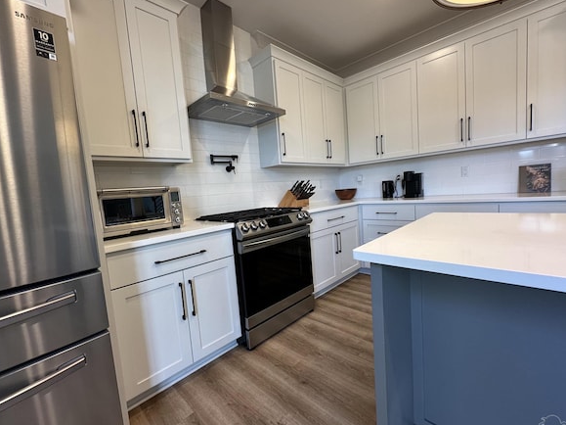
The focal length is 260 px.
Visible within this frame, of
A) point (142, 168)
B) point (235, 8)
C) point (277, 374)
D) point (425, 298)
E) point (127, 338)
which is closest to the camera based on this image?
point (425, 298)

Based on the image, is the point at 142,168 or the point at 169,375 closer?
the point at 169,375

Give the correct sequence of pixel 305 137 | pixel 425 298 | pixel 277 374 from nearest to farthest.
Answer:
pixel 425 298
pixel 277 374
pixel 305 137

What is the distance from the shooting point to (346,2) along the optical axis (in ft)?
7.73

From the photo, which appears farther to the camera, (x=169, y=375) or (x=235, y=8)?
(x=235, y=8)

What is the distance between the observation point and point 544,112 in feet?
7.47

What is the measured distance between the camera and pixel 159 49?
1.80 meters

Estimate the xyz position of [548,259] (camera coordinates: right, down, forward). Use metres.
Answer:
(0.66, 0.11, 0.65)

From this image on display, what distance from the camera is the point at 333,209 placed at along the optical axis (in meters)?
2.78

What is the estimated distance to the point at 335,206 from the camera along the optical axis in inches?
111

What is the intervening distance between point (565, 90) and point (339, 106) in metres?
2.02

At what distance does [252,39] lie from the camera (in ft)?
9.21

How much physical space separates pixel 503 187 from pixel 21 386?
377 centimetres

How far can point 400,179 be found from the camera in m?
3.34

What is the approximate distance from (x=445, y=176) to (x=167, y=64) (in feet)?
9.90

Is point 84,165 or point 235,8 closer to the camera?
point 84,165

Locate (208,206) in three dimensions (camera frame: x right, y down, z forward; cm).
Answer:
(-68, -6, 240)

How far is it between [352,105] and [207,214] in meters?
2.32

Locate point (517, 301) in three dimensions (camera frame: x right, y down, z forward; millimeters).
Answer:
(701, 265, 792)

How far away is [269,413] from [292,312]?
0.90 meters

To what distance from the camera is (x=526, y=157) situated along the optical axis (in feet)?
8.54

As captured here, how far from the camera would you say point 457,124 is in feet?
8.83

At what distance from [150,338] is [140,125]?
1.30m
